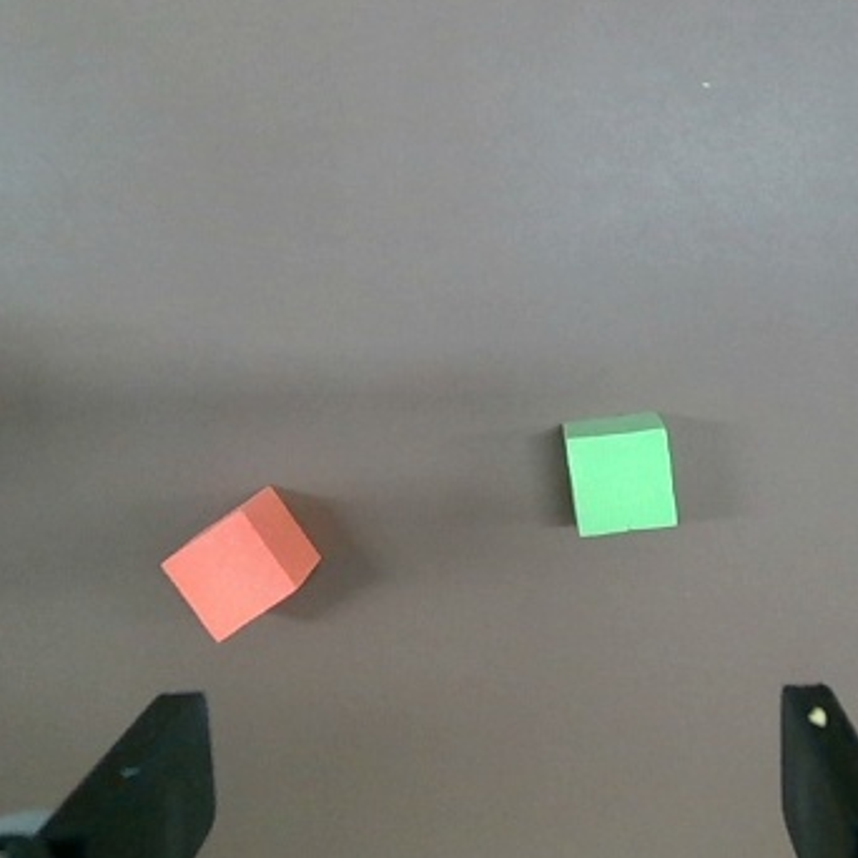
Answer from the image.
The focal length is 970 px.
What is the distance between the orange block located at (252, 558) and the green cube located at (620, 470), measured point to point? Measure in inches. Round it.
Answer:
9 in
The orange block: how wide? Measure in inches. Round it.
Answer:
3 in
